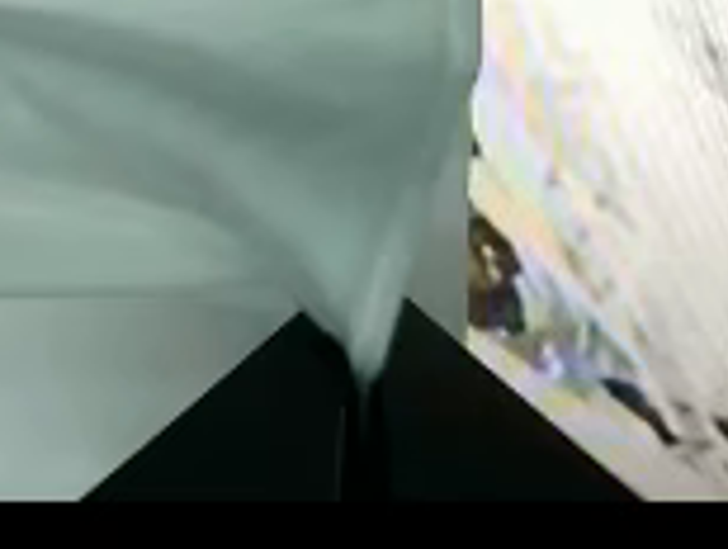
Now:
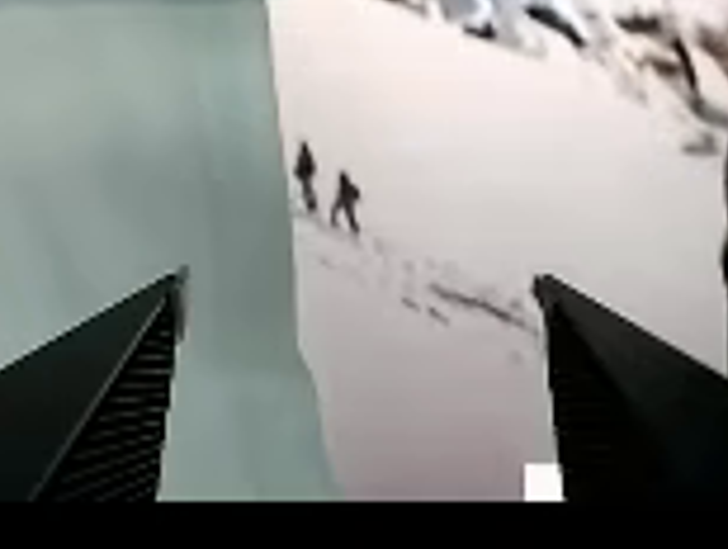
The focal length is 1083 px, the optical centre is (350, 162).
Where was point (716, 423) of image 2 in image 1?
on the gripper
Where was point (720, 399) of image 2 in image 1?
on the gripper
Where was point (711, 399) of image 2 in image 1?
on the gripper
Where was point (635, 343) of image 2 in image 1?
on the gripper
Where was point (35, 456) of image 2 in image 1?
on the gripper
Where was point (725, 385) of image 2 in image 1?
on the gripper
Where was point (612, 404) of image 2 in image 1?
on the gripper
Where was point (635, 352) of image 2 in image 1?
on the gripper
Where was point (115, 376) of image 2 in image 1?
on the gripper
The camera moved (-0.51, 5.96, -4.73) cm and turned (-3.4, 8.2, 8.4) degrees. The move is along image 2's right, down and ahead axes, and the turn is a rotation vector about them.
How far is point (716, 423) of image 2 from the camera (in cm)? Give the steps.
Same point in image 1: it moves with the camera, so can't triangulate
Depth ≈ 14.4 cm
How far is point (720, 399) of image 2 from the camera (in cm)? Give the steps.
Same point in image 1: it moves with the camera, so can't triangulate
Depth ≈ 15.1 cm
